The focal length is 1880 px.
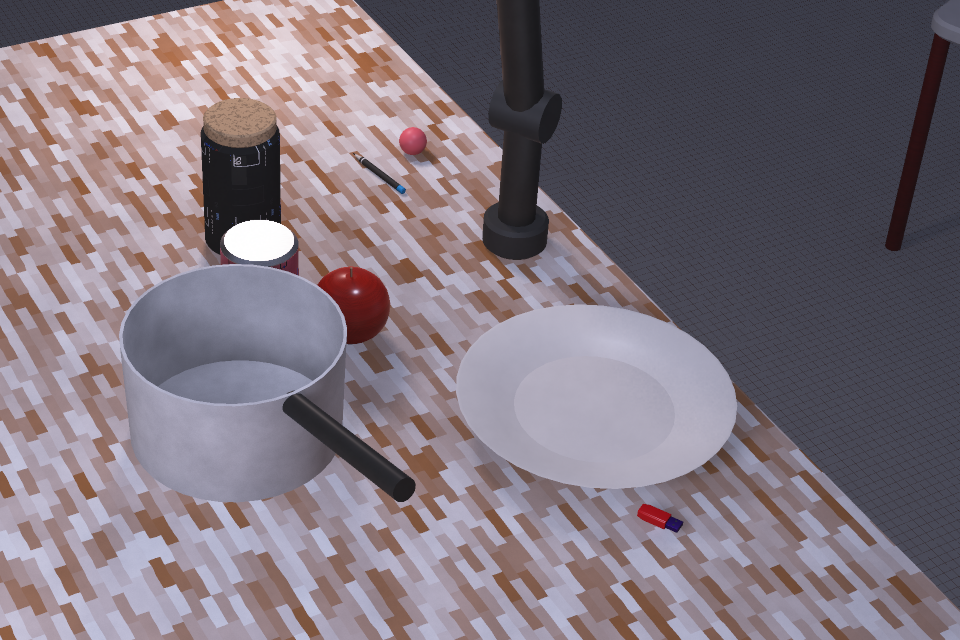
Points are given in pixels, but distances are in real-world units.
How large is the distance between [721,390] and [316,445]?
1.293 ft

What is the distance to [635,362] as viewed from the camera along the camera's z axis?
1.835m

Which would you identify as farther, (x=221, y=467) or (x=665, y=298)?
(x=665, y=298)

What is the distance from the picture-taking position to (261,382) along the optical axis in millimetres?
1783

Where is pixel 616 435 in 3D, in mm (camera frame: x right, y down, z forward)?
(127, 107, 1752)

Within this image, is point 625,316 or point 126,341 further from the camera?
point 625,316

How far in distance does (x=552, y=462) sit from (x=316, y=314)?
0.257m

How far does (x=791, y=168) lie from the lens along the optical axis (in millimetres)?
3527

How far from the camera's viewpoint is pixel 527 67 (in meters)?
1.814

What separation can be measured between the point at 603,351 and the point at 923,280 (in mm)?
1572

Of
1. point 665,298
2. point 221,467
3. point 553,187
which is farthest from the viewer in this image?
point 553,187

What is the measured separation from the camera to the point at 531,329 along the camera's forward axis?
1847 mm

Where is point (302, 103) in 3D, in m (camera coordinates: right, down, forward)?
(-0.205, -0.251, 2.180)

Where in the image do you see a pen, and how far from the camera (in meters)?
(381, 174), 2.063 meters

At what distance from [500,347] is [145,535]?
0.400 m

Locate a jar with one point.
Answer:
(239, 166)

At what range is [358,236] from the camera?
198.2cm

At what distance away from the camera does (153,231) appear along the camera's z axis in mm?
1969

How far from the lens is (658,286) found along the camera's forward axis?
3217 millimetres
